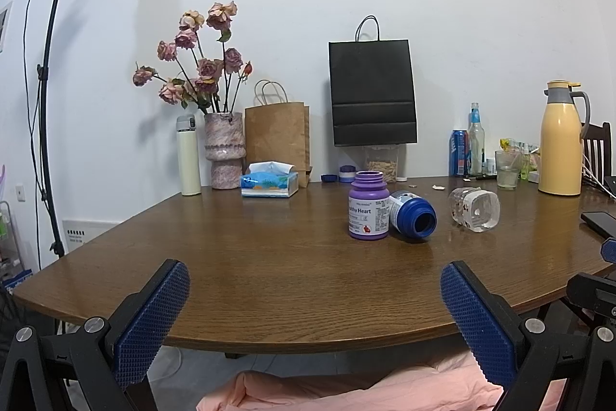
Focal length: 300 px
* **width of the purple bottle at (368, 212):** 6.2 centimetres.
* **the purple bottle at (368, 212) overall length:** 10.5 centimetres.
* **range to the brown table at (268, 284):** 32.6 centimetres.
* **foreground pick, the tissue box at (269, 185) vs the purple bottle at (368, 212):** The purple bottle.
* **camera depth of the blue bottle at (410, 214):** 41.7 centimetres.
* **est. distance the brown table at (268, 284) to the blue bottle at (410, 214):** 22.5 centimetres.
